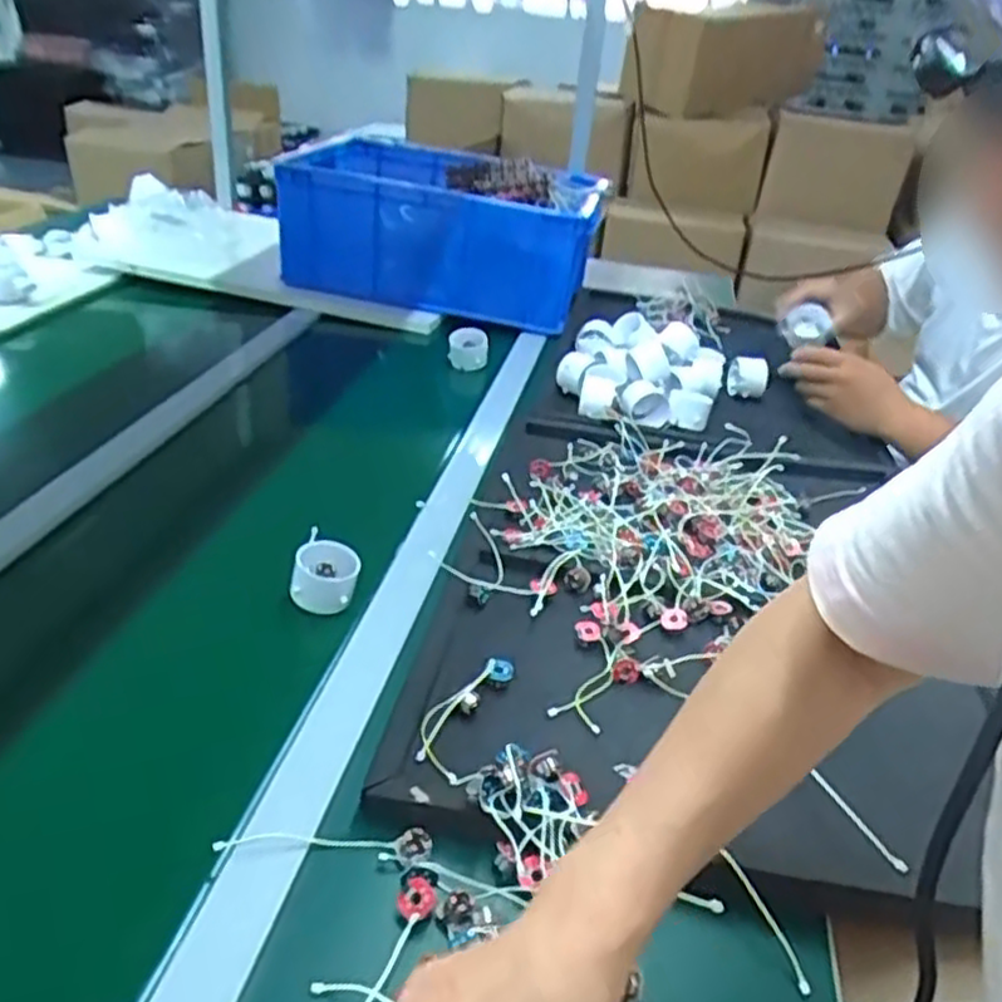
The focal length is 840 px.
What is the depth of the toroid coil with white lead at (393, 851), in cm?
47.7
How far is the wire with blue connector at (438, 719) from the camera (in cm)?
56.3
